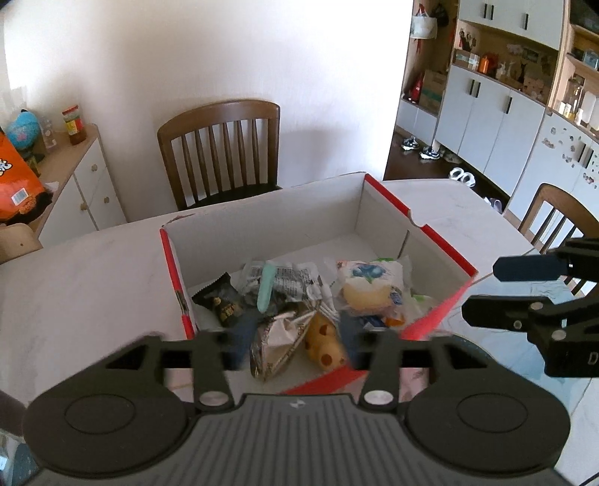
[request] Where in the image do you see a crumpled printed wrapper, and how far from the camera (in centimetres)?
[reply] <292, 279>, 34.1 centimeters
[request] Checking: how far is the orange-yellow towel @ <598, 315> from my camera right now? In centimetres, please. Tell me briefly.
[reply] The camera can't see the orange-yellow towel from here.
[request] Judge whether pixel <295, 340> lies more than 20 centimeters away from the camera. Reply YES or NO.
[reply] YES.
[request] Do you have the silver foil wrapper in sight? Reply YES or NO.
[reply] YES.
